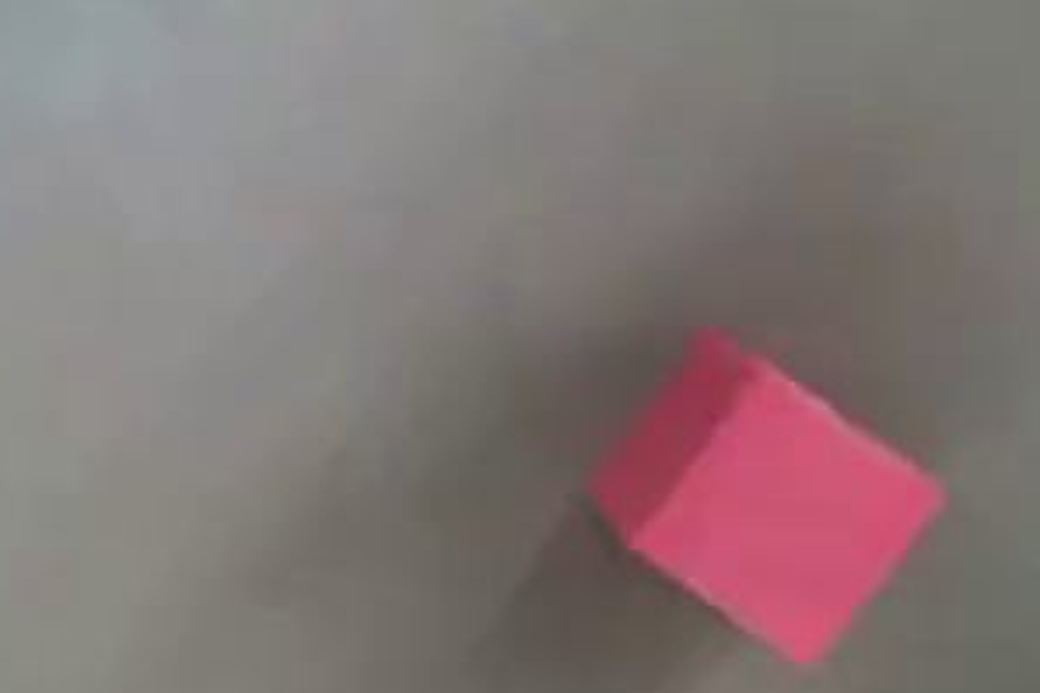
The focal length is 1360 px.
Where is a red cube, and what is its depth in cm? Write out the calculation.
Position in the image: (765, 495)
Opposite edges: (637, 413), (881, 584)
Apparent size = sqrt((881 - 637)^2 + (584 - 413)^2) = 298 px
Physical size ≈ 8.2 cm
Depth = focal length * physical size / apparent size = 1360 * 8.2 / 298 = 37.4 cm
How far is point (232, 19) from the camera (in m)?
0.366
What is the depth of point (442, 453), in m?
0.399
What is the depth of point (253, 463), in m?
0.395
